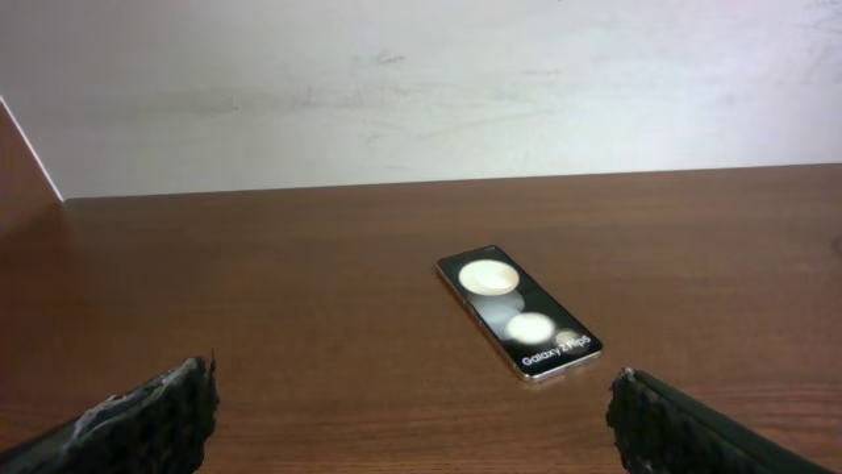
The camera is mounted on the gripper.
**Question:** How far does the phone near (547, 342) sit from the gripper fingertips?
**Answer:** The gap from the gripper tips to the phone is around 26.6 cm.

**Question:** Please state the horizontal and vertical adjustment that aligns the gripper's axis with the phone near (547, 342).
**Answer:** The alignment correction needed for the phone near (547, 342) in the gripper frame is 9.9 cm right and 15.0 cm down.

